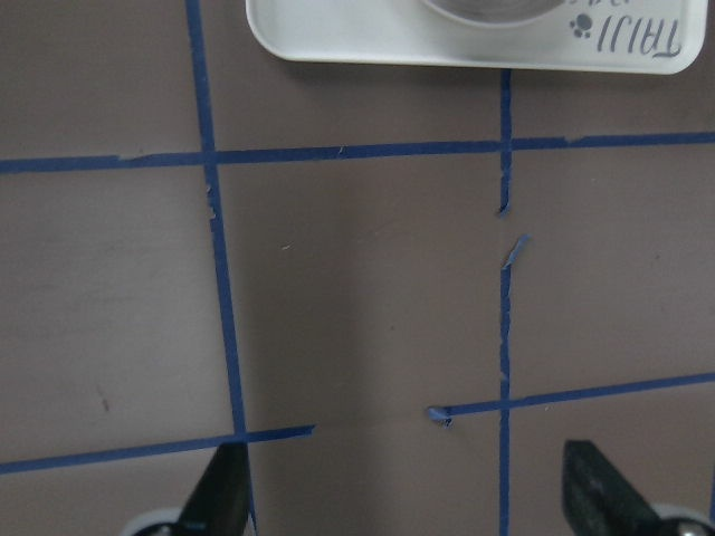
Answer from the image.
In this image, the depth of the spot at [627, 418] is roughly 0.510 metres.
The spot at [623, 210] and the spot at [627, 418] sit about 0.207 metres from each other.
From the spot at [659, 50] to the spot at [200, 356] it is 0.462 metres.
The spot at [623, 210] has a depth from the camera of 0.460 metres.
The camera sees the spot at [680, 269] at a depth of 0.485 metres.
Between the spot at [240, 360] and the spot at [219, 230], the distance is 0.108 metres.
